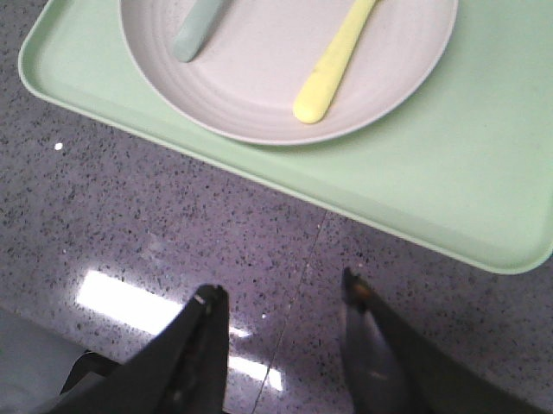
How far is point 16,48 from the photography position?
1.043ft

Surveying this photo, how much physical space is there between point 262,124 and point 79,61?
0.472 ft

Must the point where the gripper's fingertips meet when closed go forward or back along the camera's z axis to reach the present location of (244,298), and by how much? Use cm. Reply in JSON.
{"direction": "forward", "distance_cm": 14.9}

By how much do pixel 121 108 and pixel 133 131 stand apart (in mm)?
26

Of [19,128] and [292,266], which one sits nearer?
[292,266]

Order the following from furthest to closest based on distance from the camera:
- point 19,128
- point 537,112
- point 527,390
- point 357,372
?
point 19,128 > point 537,112 > point 527,390 > point 357,372

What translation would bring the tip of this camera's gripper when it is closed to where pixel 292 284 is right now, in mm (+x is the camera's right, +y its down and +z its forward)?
(9, 23, 149)

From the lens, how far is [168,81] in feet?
0.933

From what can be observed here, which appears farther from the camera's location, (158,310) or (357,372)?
(158,310)

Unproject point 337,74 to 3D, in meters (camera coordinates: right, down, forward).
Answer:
(0.043, -0.082, 0.286)

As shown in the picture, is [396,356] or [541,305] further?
[541,305]

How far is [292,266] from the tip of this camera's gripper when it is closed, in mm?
153

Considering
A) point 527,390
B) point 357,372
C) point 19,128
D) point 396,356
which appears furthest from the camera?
point 19,128

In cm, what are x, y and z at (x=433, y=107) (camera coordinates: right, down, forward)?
(10.7, -6.0, 28.8)

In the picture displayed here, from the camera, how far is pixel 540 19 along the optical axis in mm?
299

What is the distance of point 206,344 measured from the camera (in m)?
0.090

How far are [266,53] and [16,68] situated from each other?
183 mm

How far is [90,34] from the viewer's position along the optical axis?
12.40 inches

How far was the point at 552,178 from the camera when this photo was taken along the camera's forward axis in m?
0.270

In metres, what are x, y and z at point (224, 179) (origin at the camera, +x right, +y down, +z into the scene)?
(-0.033, -0.011, 0.285)

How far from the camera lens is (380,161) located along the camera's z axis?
0.920ft

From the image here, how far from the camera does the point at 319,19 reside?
0.309 metres

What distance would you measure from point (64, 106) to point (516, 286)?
312mm

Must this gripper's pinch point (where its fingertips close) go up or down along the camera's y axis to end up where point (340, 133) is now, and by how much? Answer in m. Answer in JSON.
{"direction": "up", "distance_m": 0.070}

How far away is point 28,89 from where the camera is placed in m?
0.296

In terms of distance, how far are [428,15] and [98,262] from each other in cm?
27.9

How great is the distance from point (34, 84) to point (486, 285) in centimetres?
32.7
